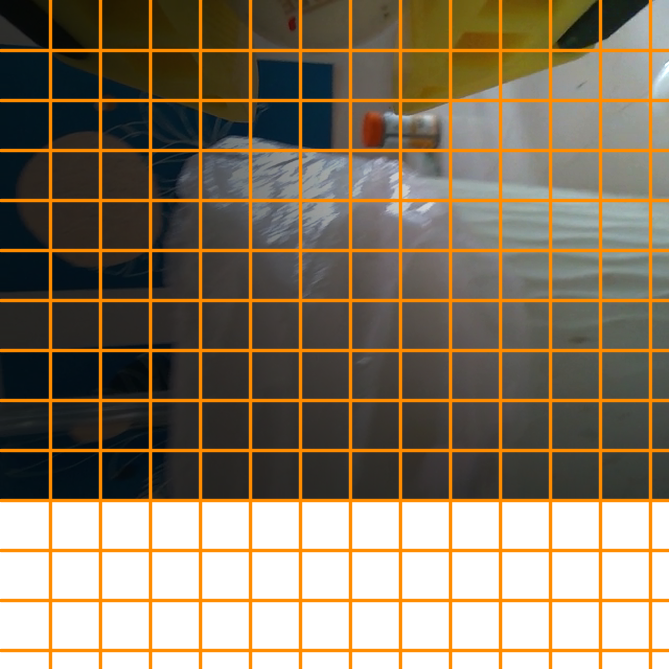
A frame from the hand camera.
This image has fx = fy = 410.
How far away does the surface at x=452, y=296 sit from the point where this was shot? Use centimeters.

12.3 centimeters.

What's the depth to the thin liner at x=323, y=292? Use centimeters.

Roughly 12.7 centimeters.

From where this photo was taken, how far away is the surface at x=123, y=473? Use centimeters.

63.9 centimeters, roughly.

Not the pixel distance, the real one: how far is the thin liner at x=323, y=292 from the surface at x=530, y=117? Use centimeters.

Just about 37.6 centimeters.

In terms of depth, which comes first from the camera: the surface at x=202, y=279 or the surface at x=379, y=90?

The surface at x=202, y=279 is closer to the camera.

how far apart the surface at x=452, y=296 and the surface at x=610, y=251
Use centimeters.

It comes to 11.1 centimeters.

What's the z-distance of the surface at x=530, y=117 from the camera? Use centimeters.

40.9 centimeters or so.

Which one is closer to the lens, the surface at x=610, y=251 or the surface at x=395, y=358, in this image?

The surface at x=395, y=358 is closest.

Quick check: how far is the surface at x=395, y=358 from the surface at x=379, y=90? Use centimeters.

74.0 centimeters or so.

